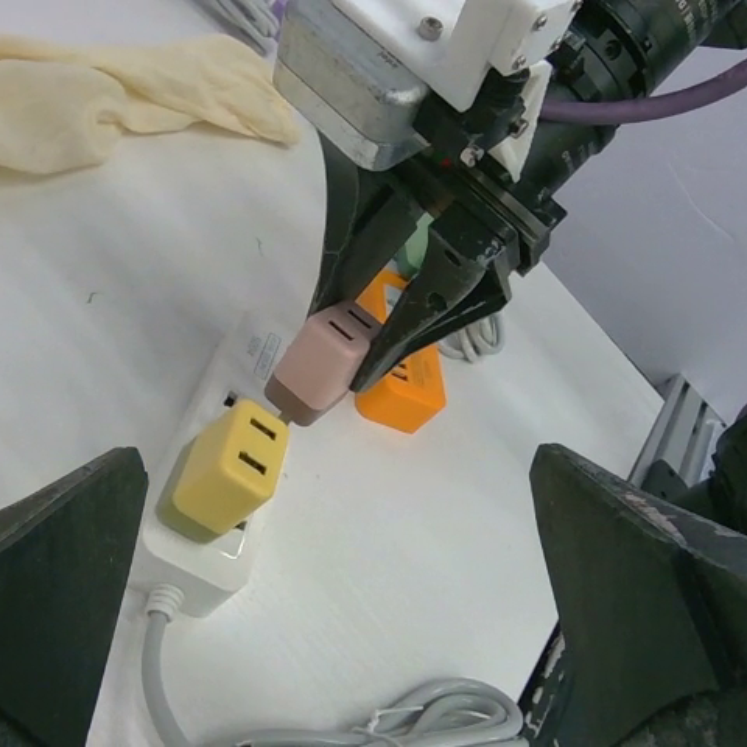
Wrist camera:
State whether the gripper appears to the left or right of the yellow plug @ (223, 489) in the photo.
Right
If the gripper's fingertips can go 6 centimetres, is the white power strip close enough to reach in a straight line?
No
